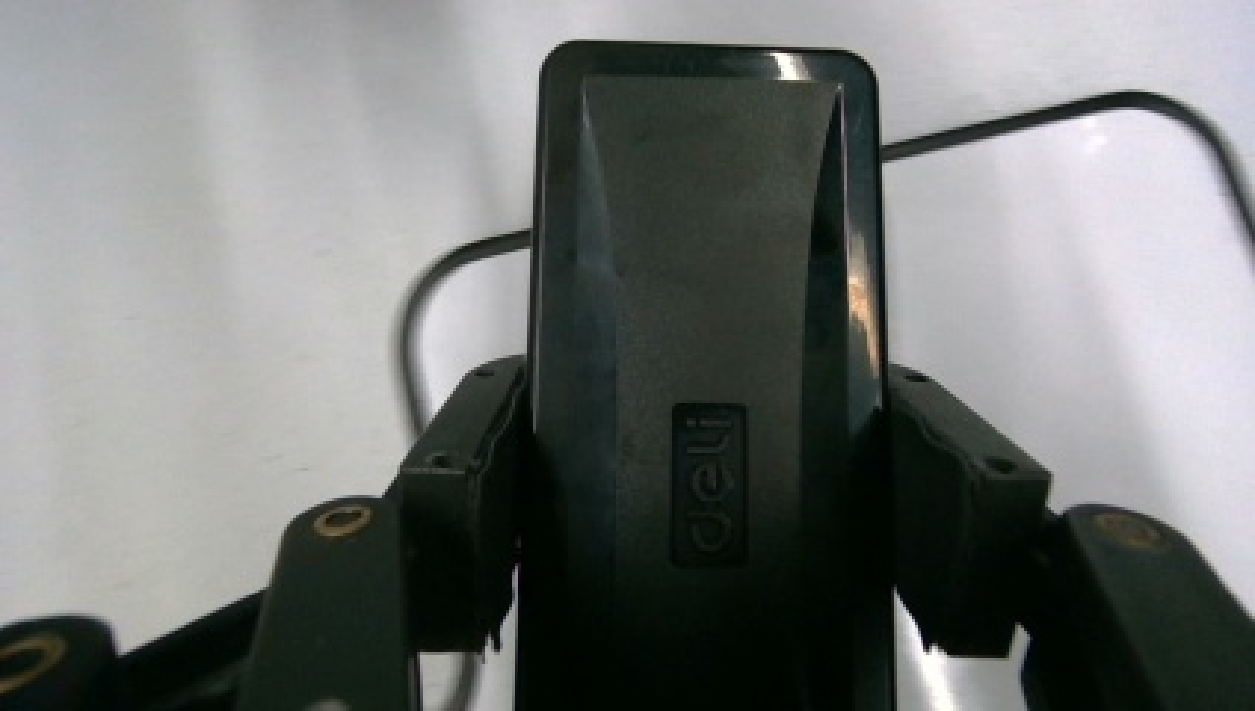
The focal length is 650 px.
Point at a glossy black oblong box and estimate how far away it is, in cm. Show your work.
Position in the image: (702, 573)
Opposite edges: (531, 376), (883, 376)
Size in the image = 883 - 531 = 352 px
Physical size ≈ 4.3 cm
Depth = focal length × physical size / size in the image = 650 × 4.3 / 352 = 7.9 cm
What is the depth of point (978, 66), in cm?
12.9
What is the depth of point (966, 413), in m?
0.075
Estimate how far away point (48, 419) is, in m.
0.114
